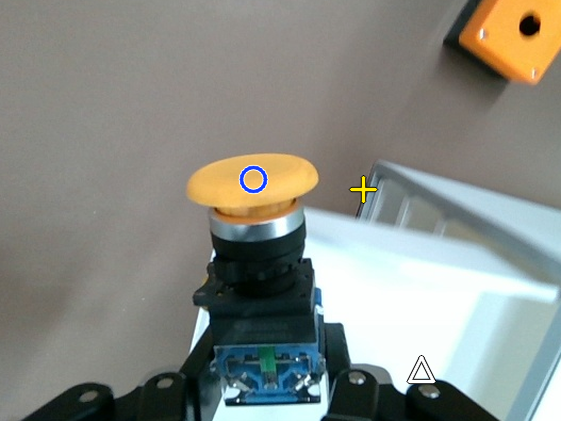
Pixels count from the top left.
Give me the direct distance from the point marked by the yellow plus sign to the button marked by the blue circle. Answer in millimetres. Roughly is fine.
about 343 millimeters
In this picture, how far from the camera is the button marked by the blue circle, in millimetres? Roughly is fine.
about 125 millimeters
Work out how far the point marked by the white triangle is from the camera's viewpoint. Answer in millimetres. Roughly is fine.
about 314 millimeters
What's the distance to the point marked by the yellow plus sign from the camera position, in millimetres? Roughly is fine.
about 453 millimeters
